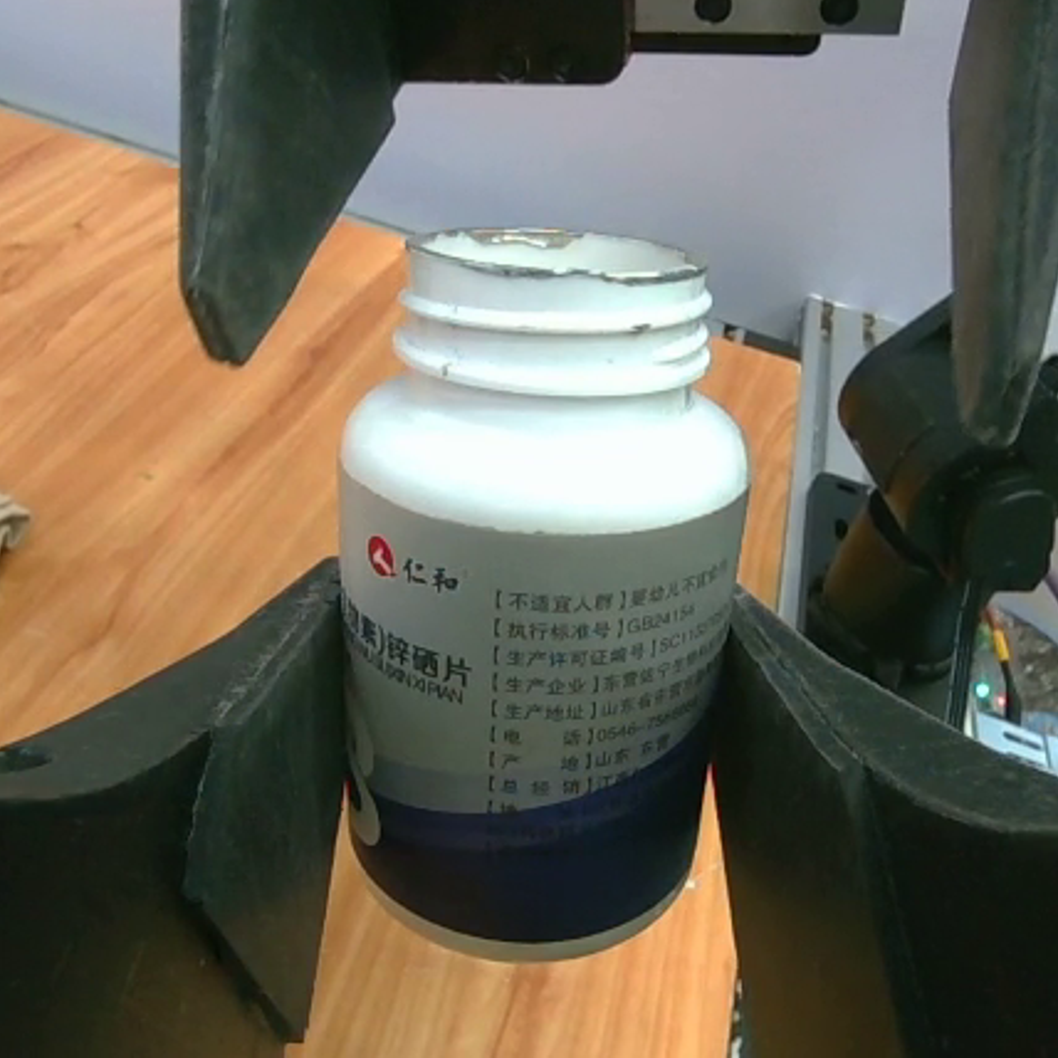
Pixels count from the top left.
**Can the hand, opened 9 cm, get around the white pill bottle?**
yes

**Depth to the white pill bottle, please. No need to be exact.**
10 cm

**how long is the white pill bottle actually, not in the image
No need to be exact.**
9 cm

